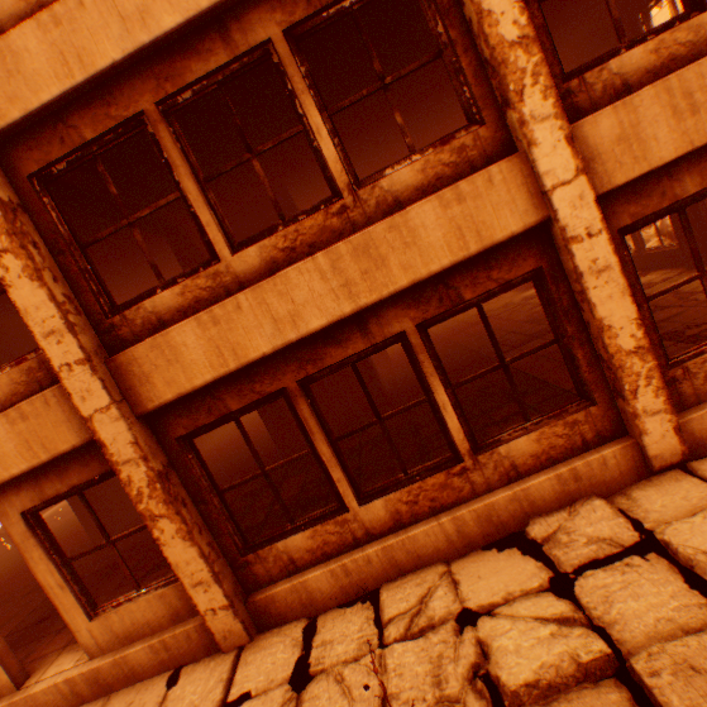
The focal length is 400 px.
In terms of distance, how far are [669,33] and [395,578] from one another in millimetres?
5869

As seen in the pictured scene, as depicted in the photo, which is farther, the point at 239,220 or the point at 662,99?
the point at 239,220

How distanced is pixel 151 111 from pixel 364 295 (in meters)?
2.71

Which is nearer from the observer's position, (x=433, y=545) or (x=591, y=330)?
(x=591, y=330)

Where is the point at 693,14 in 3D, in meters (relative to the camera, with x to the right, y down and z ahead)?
(3.09, -3.07, 3.86)

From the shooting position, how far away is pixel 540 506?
14.0 feet

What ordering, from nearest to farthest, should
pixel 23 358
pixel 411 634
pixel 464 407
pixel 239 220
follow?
pixel 411 634, pixel 23 358, pixel 464 407, pixel 239 220

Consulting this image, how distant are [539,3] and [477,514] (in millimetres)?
4982

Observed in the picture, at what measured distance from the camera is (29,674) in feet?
16.4

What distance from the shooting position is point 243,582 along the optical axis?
459cm

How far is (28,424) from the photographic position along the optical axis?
14.0 ft

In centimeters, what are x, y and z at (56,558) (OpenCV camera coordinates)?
(-352, 243, 465)

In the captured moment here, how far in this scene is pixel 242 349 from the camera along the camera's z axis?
4118 mm

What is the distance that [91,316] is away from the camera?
4230 mm

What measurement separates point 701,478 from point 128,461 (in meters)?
5.62

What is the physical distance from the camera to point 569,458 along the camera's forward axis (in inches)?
171

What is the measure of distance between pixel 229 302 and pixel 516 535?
3.76 metres

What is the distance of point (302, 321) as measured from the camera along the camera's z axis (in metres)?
4.08

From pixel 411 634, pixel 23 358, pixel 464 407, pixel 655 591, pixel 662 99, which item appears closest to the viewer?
pixel 655 591

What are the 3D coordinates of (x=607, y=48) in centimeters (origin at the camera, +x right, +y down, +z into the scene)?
(540, -646, 896)

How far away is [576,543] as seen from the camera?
145 inches

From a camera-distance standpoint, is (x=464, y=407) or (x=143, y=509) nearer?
(x=143, y=509)

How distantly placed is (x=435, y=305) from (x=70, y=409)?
3.99m
